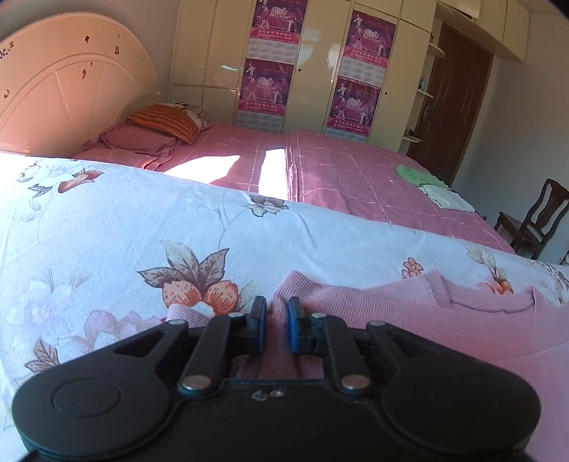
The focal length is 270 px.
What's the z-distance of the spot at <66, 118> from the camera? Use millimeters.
743 mm
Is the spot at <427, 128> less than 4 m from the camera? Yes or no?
yes
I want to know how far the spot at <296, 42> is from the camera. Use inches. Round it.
69 in
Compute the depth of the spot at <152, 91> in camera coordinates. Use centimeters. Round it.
150 cm
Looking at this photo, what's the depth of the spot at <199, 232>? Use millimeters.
205 mm
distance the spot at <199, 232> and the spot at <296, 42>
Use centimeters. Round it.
216 cm
